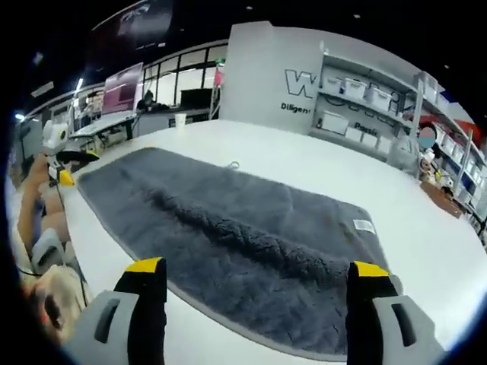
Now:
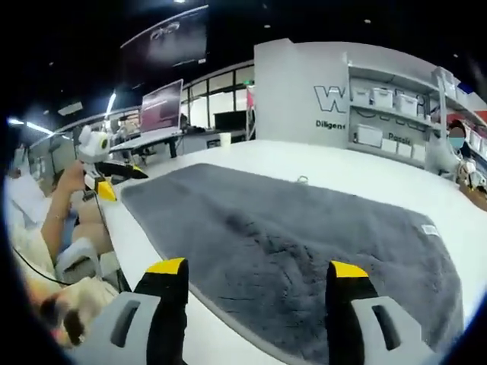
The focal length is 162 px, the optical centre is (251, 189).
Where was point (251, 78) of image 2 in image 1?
[223, 57]
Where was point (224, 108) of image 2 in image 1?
[191, 85]
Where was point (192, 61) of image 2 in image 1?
[152, 44]
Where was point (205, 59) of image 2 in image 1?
[165, 42]
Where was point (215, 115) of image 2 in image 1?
[182, 91]
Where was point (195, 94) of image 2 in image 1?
[165, 70]
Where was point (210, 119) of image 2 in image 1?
[176, 95]
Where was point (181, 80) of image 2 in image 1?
[141, 64]
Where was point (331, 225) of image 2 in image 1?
[240, 212]
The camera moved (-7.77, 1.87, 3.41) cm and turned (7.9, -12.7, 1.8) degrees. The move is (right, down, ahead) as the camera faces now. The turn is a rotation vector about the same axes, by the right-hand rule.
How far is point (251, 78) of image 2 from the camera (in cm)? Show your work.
In image 1: (223, 57)
Lens distortion: too large to triangulate
Depth ~ 326.0 cm
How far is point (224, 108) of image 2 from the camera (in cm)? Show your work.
In image 1: (191, 85)
Lens distortion: too large to triangulate
Depth ~ 399.8 cm
